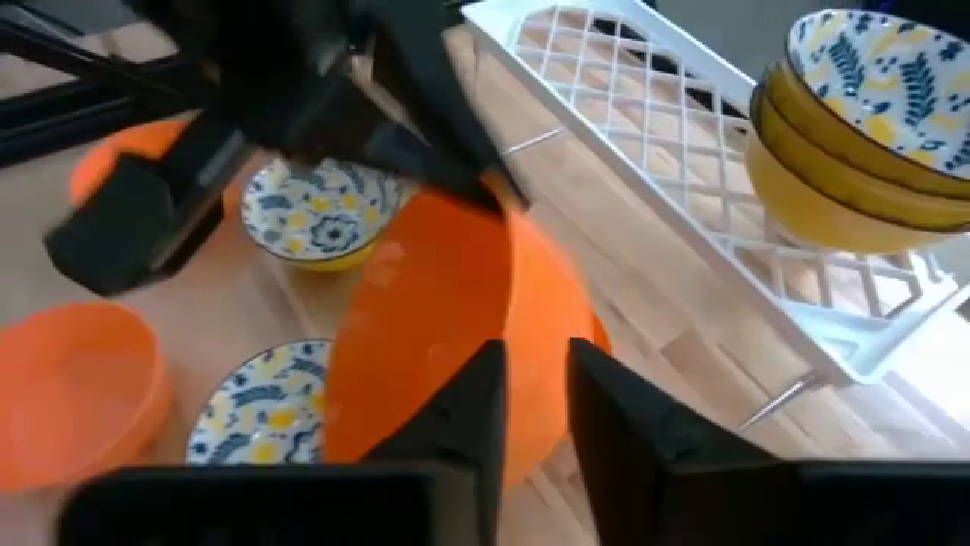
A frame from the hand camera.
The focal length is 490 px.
Q1. What's the distance from the claw tips to the orange bowl near (85, 387)?
A1. 14.9 inches

Q2. If the hand keeps moving straight where it points, how far until the fingertips are level with the top floral bowl near (881, 67)?
A2. 7.2 inches

Q3. how far left or right do the fingers have to go to be in line with the top floral bowl near (881, 67)
A3. Right by 7.6 inches

Q4. I need to center on the patterned bowl near (319, 213). Shift left or right?
A4. Left

Q5. how far is the patterned bowl near (319, 213) in front of gripper along the direction its pointing
A5. 12.8 inches

Q6. In the wrist camera's image, what's the vertical gap between the top floral bowl near (881, 67) and the gripper's pointing direction?
A6. Up by 2.6 inches

